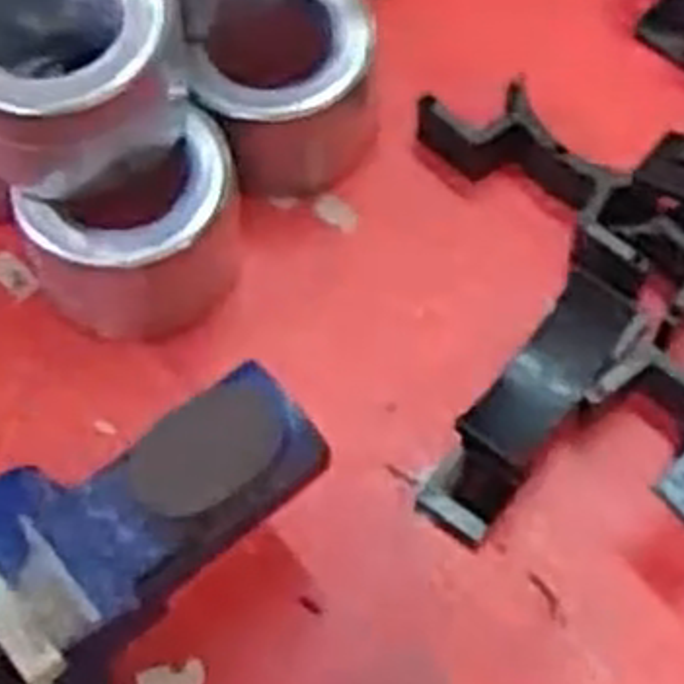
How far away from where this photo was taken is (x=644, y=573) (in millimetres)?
467

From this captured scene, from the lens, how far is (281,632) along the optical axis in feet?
1.537

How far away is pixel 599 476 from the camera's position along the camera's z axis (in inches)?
18.76

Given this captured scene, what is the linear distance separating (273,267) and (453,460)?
0.313 ft

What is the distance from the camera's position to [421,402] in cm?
49.4

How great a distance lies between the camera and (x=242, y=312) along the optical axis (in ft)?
1.671

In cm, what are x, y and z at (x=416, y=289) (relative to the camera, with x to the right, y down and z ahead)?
(2.6, -1.9, 51.8)

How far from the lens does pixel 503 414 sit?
46.0 centimetres

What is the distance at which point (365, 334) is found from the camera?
50.8cm

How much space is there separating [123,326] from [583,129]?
0.182m

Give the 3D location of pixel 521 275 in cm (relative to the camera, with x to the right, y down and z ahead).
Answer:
(6.3, -2.3, 51.8)

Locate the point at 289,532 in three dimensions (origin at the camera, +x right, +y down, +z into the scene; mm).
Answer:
(-17, 60, 477)

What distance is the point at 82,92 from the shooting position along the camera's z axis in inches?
16.82

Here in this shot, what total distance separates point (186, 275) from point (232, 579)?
109 mm

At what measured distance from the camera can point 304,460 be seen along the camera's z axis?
16.33 inches
